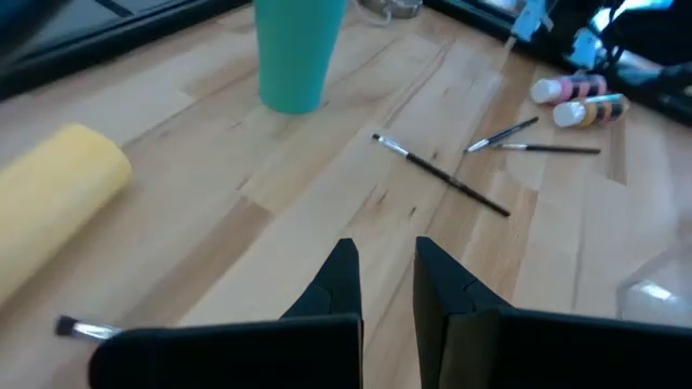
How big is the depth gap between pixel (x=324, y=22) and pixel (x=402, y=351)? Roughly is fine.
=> around 5 cm
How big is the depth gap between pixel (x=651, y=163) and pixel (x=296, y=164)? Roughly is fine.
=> around 12 cm
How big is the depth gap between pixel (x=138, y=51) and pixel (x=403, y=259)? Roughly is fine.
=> around 8 cm
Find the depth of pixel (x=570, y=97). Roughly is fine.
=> around 43 cm
